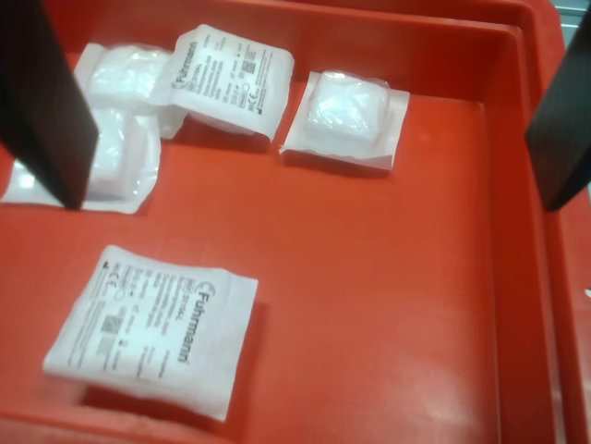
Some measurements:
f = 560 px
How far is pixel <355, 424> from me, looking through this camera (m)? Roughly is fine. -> Estimated at 0.28 m.
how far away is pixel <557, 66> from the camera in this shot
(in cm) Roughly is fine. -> Roughly 31 cm from the viewpoint.
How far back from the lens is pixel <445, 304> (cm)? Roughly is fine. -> Pixel <445, 304> sits about 31 cm away.
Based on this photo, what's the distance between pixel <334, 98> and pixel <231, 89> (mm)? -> Estimated: 66 mm.
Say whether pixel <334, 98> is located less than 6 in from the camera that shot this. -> no
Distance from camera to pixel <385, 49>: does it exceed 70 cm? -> no
